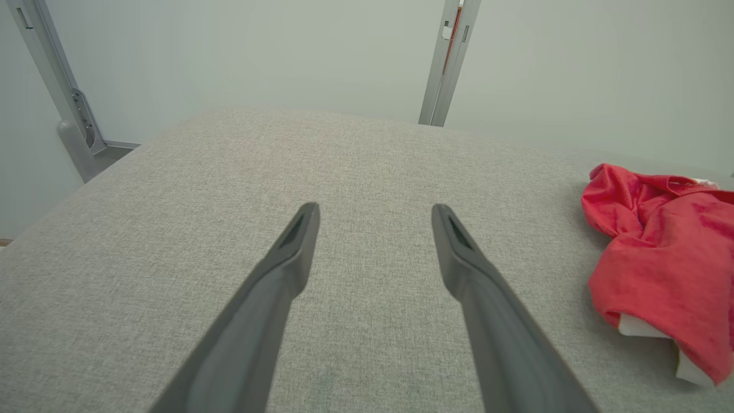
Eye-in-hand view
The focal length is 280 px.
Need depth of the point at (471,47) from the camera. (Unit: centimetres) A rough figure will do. 67 centimetres
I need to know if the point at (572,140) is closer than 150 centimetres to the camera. yes
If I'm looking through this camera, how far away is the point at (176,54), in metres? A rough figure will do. 0.71 metres
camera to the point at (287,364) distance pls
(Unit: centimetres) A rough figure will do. 16 centimetres
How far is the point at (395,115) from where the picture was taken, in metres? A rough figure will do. 0.77 metres
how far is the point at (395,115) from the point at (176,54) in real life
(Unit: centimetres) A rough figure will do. 59 centimetres
